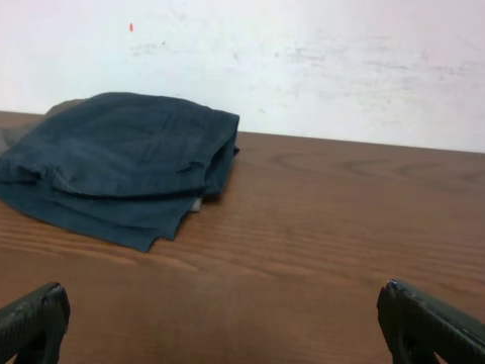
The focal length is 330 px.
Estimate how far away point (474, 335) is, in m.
0.065
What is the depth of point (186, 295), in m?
0.295
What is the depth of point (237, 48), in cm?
54.6
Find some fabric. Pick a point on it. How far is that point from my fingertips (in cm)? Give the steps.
Where the fingertips would meet: pixel (221, 298), depth: about 9.5 cm
Fabric: pixel (106, 173), depth: about 38.1 cm
Forward = object depth - fingertip depth = 38.1 - 9.5 = 28.6 cm
Right of the fingertips: about -13.6 cm
Down from the fingertips: about -4.4 cm
Total distance = sqrt(forward^2 + right^2 + down^2) = sqrt(28.6^2 + (-13.6)^2 + (-4.4)^2) = 32.0 cm
